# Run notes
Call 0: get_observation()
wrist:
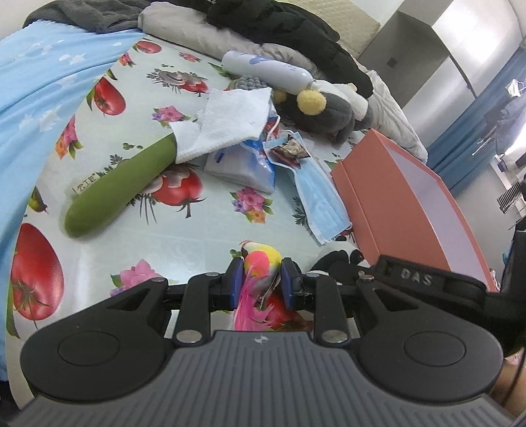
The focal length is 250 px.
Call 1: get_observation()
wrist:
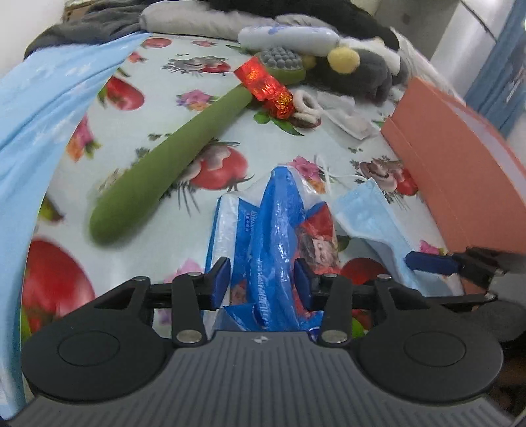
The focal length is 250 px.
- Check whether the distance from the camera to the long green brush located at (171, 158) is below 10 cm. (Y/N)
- N
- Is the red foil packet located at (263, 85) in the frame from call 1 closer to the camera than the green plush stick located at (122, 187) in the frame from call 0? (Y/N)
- N
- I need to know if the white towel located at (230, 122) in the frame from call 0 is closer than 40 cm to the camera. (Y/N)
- Y
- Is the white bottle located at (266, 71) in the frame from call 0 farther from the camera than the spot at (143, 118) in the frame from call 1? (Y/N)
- Y
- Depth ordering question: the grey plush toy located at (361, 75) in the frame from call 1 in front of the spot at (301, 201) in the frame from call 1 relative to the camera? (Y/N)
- N
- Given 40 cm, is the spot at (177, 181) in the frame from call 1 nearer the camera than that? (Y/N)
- Y
